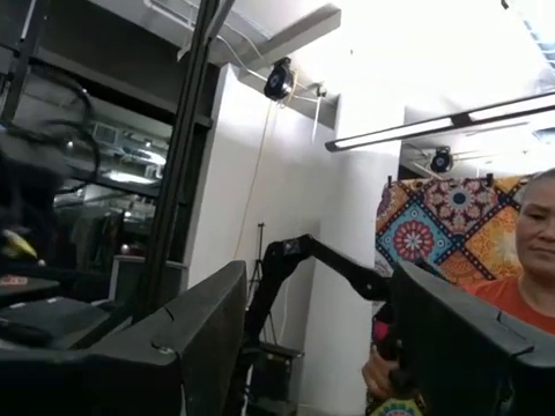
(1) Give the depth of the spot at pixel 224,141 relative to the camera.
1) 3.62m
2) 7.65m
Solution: 1
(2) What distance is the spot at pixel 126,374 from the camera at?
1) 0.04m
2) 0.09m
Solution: 1
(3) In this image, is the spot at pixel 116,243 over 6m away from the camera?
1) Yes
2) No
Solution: 2
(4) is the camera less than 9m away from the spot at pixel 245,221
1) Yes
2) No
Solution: 1
